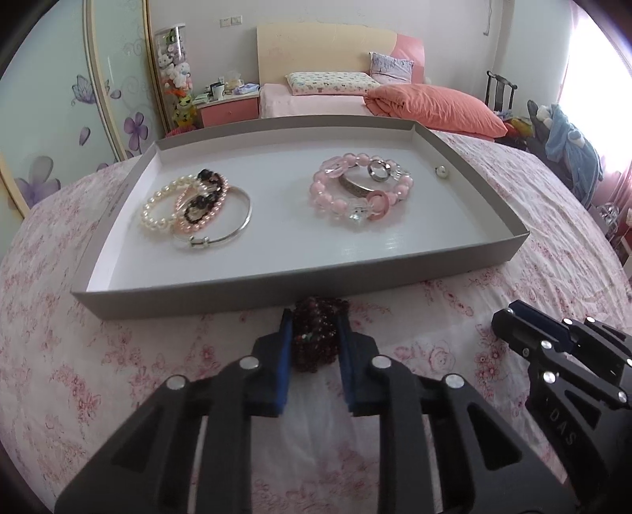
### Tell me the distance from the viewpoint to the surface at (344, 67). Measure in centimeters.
156.5 centimeters.

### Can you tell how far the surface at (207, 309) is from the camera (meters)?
0.124 meters.

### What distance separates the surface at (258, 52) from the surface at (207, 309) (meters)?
2.081 meters.

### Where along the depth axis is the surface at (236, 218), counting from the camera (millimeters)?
178 millimeters.

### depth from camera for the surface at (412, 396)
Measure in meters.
0.059 meters.

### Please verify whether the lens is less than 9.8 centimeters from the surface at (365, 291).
Nope.

